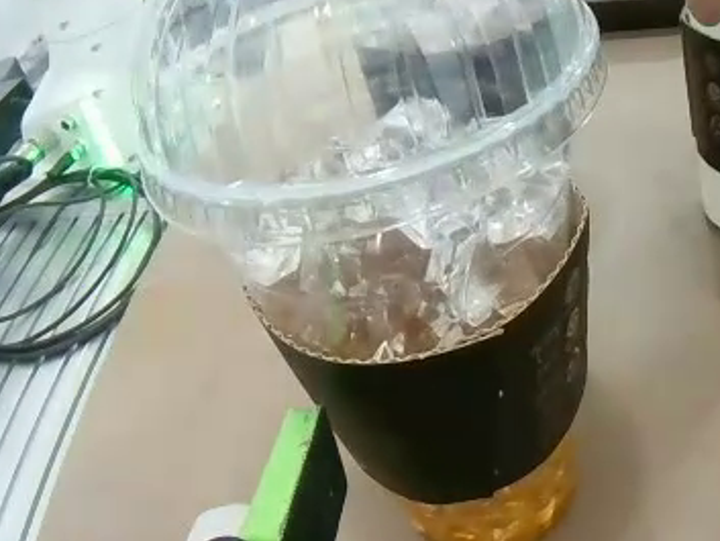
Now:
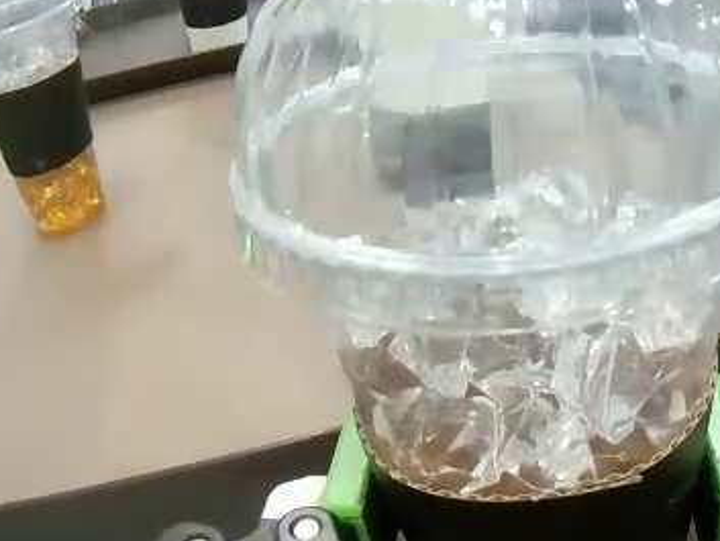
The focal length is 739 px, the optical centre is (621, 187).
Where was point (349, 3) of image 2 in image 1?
moved
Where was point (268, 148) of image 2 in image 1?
moved
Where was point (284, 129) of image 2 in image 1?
moved
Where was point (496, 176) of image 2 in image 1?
moved
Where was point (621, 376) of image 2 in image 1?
moved
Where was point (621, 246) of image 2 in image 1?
moved
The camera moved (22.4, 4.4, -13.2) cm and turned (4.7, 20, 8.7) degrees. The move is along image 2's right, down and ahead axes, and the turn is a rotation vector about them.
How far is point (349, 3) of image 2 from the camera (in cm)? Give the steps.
In image 1: it moved, so can't triangulate
Estimated depth ~ 8.3 cm
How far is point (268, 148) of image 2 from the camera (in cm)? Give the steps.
In image 1: it moved, so can't triangulate
Estimated depth ~ 8.4 cm
